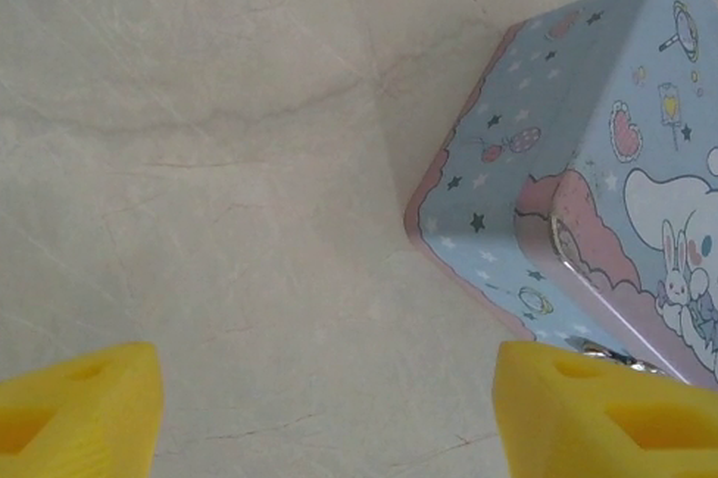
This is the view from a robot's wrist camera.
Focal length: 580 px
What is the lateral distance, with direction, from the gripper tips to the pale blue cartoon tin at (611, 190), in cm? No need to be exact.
9 cm to the right
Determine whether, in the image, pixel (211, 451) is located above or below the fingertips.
below
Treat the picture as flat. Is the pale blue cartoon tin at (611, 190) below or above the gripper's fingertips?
above
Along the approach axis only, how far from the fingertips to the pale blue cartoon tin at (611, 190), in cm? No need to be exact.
9 cm
